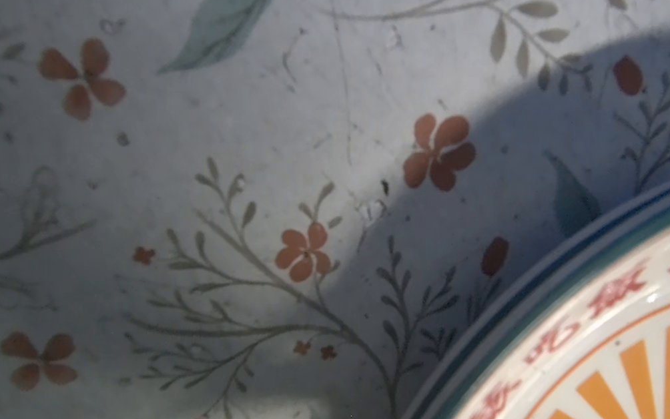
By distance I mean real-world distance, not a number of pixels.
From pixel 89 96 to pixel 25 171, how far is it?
0.02 meters

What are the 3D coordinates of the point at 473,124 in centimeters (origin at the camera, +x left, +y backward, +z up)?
(-3.1, -9.8, 1.7)

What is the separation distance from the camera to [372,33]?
0.298ft

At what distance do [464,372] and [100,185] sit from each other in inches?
3.01

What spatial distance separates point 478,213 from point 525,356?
0.03 meters

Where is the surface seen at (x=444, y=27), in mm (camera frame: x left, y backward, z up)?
(-23, -92, 34)

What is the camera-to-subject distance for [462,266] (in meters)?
0.11

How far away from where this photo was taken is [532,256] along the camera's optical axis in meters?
0.11

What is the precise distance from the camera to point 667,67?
0.10 meters

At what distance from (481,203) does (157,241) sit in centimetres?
7.1

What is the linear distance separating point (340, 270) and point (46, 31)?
6.6 cm

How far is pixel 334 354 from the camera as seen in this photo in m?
0.11

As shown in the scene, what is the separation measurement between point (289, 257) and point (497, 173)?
0.05m

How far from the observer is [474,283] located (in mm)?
109

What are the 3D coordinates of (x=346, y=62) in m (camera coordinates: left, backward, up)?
(-0.003, -0.092, 0.026)

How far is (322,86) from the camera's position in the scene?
92 millimetres

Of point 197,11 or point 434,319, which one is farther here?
point 434,319

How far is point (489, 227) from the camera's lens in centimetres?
10.5

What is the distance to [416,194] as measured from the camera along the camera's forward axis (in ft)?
0.33
